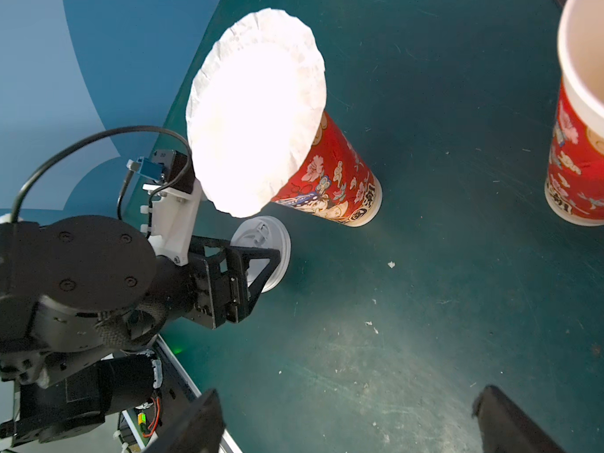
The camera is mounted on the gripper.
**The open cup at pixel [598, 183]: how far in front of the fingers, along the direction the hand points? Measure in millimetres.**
87 millimetres

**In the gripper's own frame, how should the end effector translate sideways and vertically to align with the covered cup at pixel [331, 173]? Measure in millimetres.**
left: 9 millimetres; up: 36 millimetres

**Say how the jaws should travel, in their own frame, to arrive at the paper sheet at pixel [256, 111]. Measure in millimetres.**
left: 51 millimetres; up: 76 millimetres; forward: 124 millimetres

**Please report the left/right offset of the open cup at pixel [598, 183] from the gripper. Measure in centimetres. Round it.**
right: 13 centimetres

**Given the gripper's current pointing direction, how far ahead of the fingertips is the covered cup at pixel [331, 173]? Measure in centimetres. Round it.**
15 centimetres

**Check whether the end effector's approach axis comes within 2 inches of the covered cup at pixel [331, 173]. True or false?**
true

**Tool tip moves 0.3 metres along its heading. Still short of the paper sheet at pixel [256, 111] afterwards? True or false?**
false

